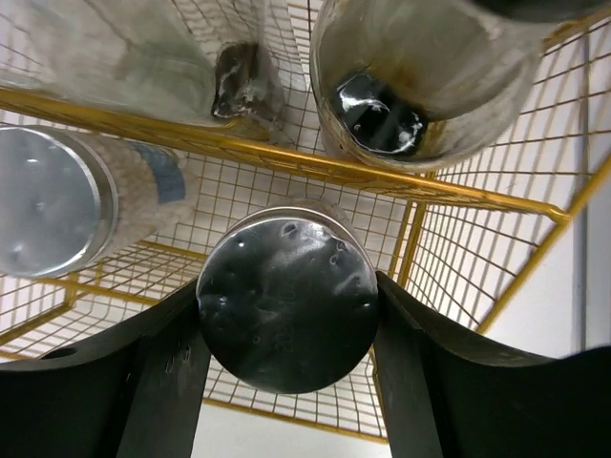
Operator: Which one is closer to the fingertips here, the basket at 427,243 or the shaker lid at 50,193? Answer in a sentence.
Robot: Looking at the basket at 427,243 and the shaker lid at 50,193, the one closer to the robot's fingers is the shaker lid.
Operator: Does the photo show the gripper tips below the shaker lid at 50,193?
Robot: Yes.
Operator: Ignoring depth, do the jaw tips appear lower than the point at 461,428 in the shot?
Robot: No.
